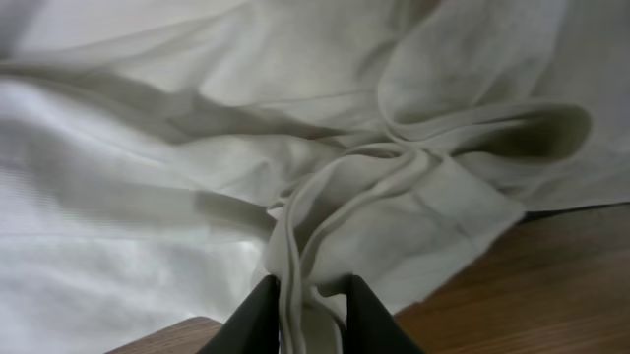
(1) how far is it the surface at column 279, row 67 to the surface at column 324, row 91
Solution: 0.7 inches
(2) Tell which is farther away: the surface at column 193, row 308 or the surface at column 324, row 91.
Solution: the surface at column 193, row 308
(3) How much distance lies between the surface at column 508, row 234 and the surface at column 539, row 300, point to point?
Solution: 2.1 inches
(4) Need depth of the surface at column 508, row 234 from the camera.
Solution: 6.3 inches
